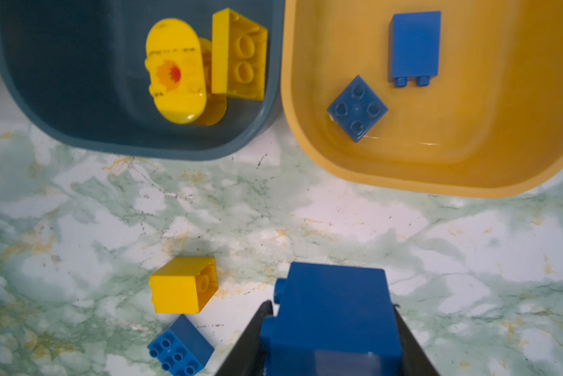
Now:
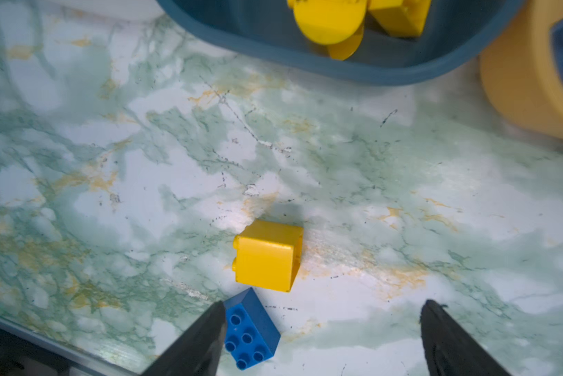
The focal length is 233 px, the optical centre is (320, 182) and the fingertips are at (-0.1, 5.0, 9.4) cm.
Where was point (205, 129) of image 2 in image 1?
[120, 190]
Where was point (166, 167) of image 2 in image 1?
[94, 226]
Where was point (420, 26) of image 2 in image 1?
[261, 93]
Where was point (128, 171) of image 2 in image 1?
[63, 234]
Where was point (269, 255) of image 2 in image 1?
[176, 286]
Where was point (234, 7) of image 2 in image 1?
[122, 95]
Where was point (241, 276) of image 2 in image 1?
[159, 307]
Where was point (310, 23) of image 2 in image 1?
[168, 110]
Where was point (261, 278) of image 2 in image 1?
[175, 305]
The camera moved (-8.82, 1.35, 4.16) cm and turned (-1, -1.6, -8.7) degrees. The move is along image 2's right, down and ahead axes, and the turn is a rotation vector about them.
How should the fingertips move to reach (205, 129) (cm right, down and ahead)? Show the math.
In image 1: (120, 190)
Lens distortion: small
Without the rotation = (120, 190) rotated by (1, 1.6, 8.7) degrees = (132, 157)
Disparity in x = 132 - 205 = -73 px
Pixels from centre = 132 - 320 = -188 px
Depth = (focal length * move right - pixels from centre * move ahead) / disparity = (233 * (-8.82) - (-188) * 4.16) / (-73) = (-2055.06 - (-782.08)) / (-73) = -1272.98 / (-73) = 17.4 cm
Right of the camera: about -8.7 cm
Down from the camera: about -3.7 cm
From the fingertips = (right, down, depth) - fingertips = (-8.7, -3.7, 17.4) - (-0.1, 5.0, 9.4) = (-8.6, -8.7, 8.0) cm
Is that point where the fingertips would close? no
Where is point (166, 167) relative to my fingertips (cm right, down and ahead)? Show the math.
In image 1: (94, 226)
Lens distortion: small
Without the rotation = (94, 226) rotated by (1, 1.6, 8.7) degrees = (103, 188)
Disparity in x = 103 - 166 = -63 px
Pixels from centre = 103 - 320 = -217 px
Depth = (focal length * move right - pixels from centre * move ahead) / disparity = (233 * (-8.82) - (-217) * 4.16) / (-63) = (-2055.06 - (-902.72)) / (-63) = -1152.34 / (-63) = 18.3 cm
Right of the camera: about -12.2 cm
Down from the camera: about -1.1 cm
From the fingertips = (right, down, depth) - fingertips = (-12.2, -1.1, 18.3) - (-0.1, 5.0, 9.4) = (-12.1, -6.1, 8.9) cm
Is that point where the fingertips would close? no
